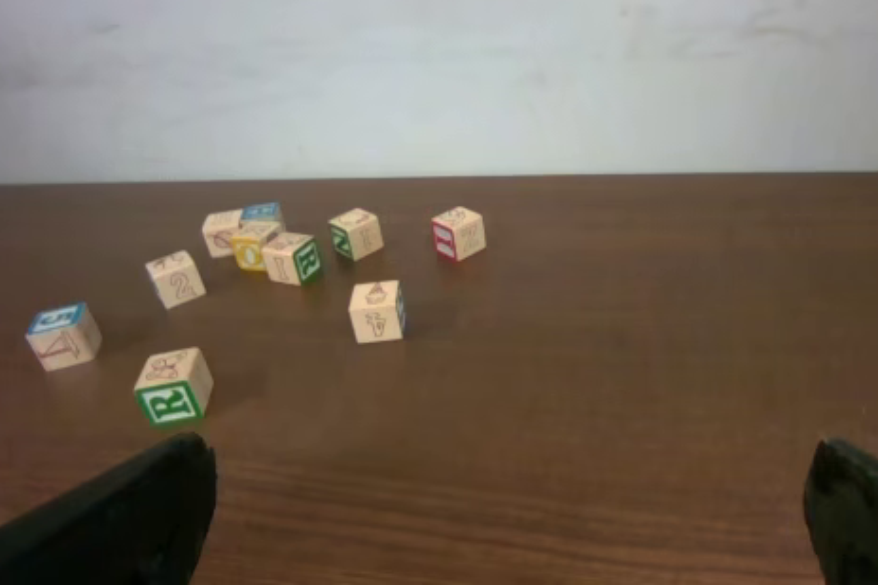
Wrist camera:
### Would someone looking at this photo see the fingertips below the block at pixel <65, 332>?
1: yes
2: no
1

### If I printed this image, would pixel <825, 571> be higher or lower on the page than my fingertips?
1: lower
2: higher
1

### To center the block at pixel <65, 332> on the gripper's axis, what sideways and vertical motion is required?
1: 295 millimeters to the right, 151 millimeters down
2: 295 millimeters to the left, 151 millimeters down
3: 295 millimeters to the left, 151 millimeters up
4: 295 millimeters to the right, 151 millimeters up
2

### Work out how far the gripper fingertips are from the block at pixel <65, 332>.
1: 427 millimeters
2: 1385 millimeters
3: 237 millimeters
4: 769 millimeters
1

